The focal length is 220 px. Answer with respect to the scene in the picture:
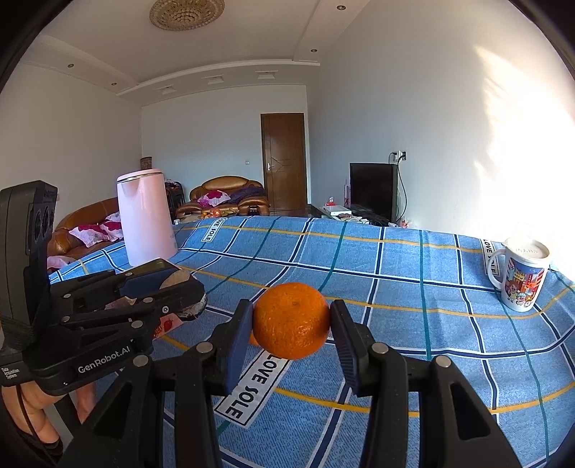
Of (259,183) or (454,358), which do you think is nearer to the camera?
(454,358)

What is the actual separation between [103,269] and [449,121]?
5.542ft

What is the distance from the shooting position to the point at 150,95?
2.87 metres

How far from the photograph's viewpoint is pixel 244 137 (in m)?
3.91

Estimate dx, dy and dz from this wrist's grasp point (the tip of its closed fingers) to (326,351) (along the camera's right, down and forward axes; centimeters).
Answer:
(3.7, 7.1, 8.1)

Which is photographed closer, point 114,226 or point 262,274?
point 262,274

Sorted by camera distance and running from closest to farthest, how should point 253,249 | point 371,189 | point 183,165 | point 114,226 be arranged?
point 253,249
point 371,189
point 114,226
point 183,165

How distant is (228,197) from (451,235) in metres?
3.53

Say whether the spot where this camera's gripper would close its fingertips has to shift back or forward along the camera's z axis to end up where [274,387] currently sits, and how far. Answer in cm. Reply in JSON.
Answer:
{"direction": "forward", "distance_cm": 4.1}

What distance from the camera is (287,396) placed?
0.16 metres

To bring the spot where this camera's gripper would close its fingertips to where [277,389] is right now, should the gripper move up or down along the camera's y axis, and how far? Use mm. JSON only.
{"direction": "down", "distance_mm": 90}

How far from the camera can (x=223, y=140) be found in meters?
3.84

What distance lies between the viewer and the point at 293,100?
3.81 metres

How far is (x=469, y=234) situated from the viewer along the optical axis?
93.5 cm

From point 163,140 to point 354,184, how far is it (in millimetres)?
3867

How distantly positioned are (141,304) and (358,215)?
6.844ft

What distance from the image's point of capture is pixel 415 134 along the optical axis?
124.7 cm

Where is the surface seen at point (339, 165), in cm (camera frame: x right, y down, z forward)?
(66.6, -112.1, 282.5)

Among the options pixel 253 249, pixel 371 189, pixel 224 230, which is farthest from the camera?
pixel 371 189

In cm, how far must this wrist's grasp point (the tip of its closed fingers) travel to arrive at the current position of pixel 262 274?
25.6

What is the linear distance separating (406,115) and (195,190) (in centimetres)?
357.1

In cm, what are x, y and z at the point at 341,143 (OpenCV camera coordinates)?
(67.6, -137.1, 261.1)

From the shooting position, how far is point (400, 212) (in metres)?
1.57

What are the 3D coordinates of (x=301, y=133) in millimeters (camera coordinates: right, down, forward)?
(226, -2359, 4109)

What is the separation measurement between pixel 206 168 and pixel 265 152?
1.22 metres

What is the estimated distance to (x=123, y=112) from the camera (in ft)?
8.65

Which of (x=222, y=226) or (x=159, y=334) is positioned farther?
(x=222, y=226)
